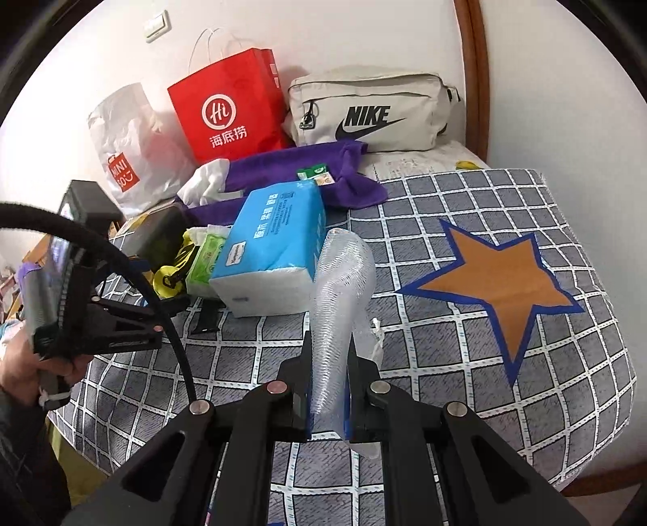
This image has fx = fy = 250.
Prompt: Please give distance of the surface at (170,219) from the surface at (240,92). In cm, please.
Response: 30.8 cm

Prompt: So how far away from us is the blue tissue pack at (271,250) in this picture in cm?
Response: 19.5 cm

Prompt: What's the camera's distance to the blanket at (465,356) in cm?
Response: 15.7 cm

Prompt: How far away does the red paper bag at (231,109) sit from the point where this was shot in cm?
Response: 41.3 cm

